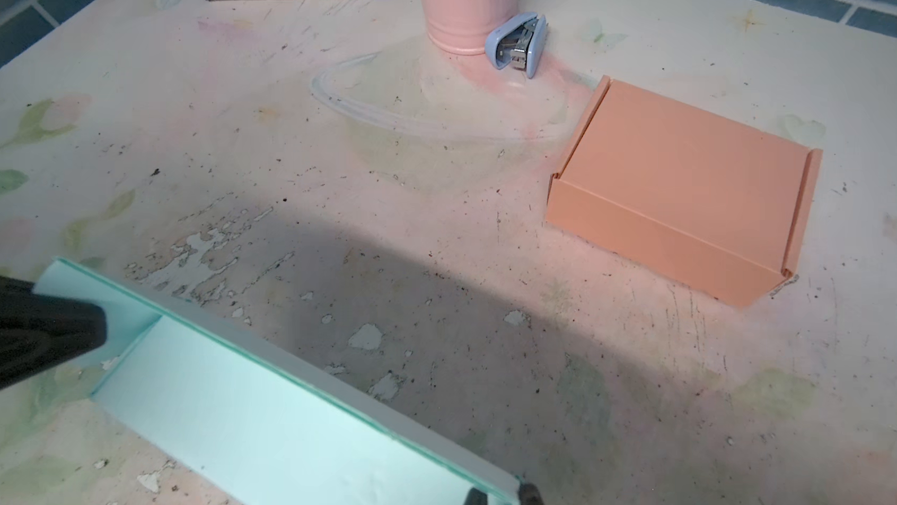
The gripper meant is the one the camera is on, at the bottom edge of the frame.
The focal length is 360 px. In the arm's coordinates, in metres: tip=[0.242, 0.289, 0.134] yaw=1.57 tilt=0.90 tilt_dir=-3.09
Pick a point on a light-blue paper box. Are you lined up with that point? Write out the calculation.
Light-blue paper box: pixel (352, 477)
Going straight down, the gripper lands at: (493, 504)
Error right in the image ≈ -0.045 m
Error up in the image ≈ 0.006 m
Image right, in the arm's axes = (cos(yaw), sin(yaw)) = (cos(1.57), sin(1.57)) = (0.001, 1.000)
Image up, in the arm's axes = (-sin(yaw), cos(yaw)) = (-1.000, 0.001)
Move = error right × image right + error up × image up = -0.045 × (0.001, 1.000) + 0.006 × (-1.000, 0.001) = (-0.006, -0.045) m
Goal = tip + move = (0.242, 0.289) + (-0.006, -0.045) = (0.236, 0.244) m
Distance to move = √((-0.006)² + (-0.045)²) = 0.045 m
Lined up (within 0.02 m)? 0.045 ≥ 0.02, so no
